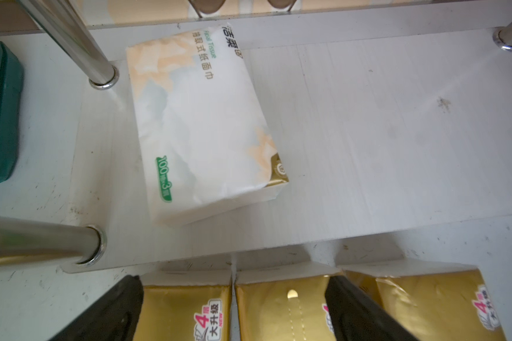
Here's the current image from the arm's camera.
(1) Can you confirm the jaws are lined up with the white tissue pack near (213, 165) to within 3 centimetres? Answer yes or no.
Solution: no
(2) What's the distance from my viewpoint to the white tissue pack?
Solution: 11.9 centimetres
